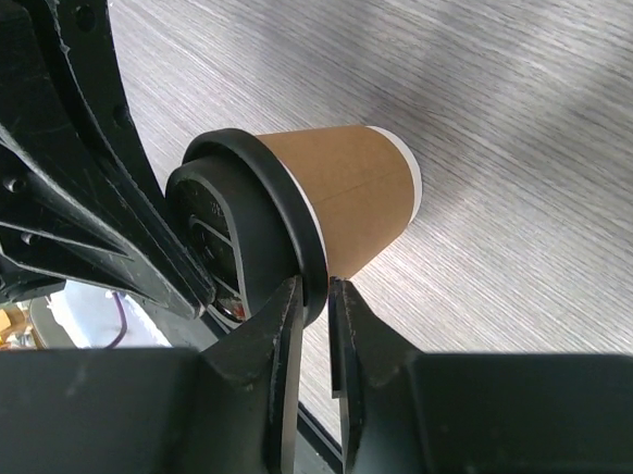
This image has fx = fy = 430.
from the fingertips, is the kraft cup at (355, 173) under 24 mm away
No
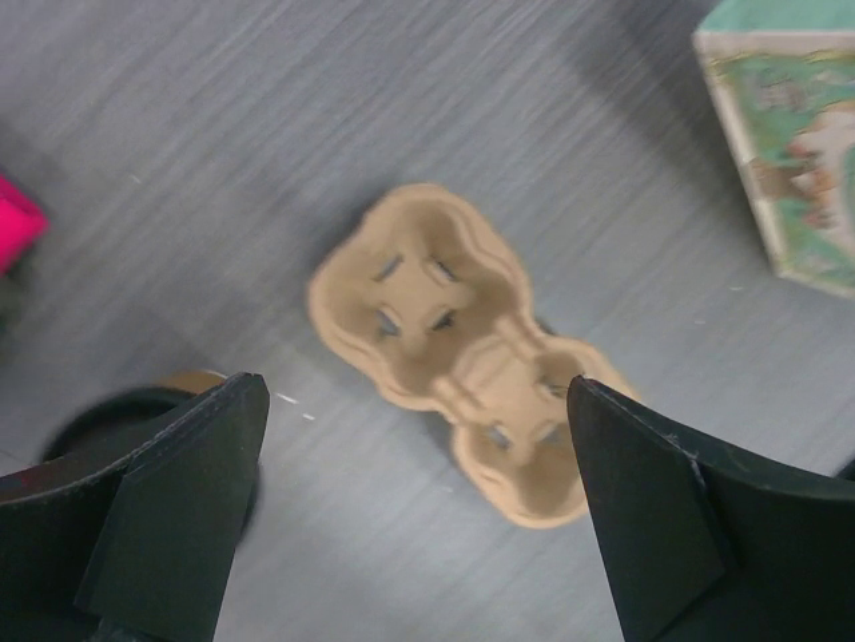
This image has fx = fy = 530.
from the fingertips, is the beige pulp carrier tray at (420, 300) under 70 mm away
No
